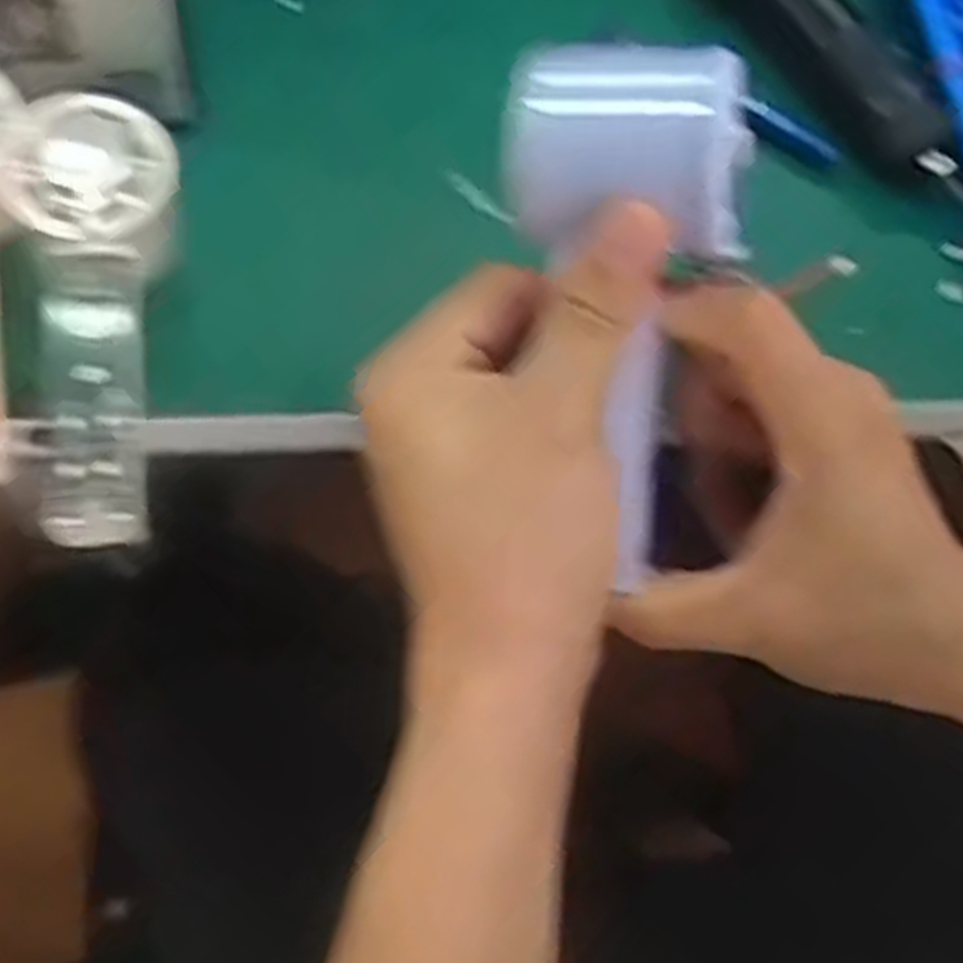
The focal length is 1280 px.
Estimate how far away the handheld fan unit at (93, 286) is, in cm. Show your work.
Endpoints: (85, 93), (85, 548)
True size ~ 15.8 cm
Size in pixels = 548 - 93 = 455 px
Depth = focal length * true size / size in pixels = 1280 * 15.8 / 455 = 44.4 cm
